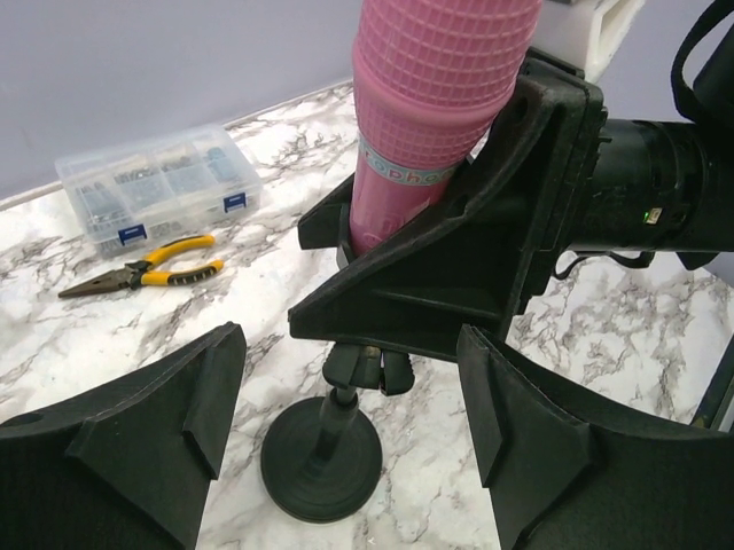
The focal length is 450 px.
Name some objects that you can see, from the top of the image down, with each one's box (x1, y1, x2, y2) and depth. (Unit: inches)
- clear plastic organizer box: [56, 126, 263, 257]; 19.4 in
- yellow black pliers: [58, 235, 224, 298]; 18.6 in
- black round-base stand: [261, 388, 383, 522]; 15.6 in

